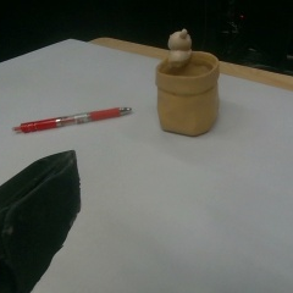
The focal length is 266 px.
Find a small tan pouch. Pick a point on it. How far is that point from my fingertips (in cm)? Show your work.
Where the fingertips would meet: at (202, 161), depth: about 11.2 cm
Small tan pouch: at (187, 102), depth: about 28.4 cm
Forward = object depth - fingertip depth = 28.4 - 11.2 = 17.2 cm
Right of the fingertips: about -0.3 cm
Down from the fingertips: about -5.4 cm
Total distance = sqrt(forward^2 + right^2 + down^2) = sqrt(17.2^2 + (-0.3)^2 + (-5.4)^2) = 18.0 cm
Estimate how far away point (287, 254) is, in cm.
19.9
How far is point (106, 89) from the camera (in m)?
0.42
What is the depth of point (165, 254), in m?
0.20
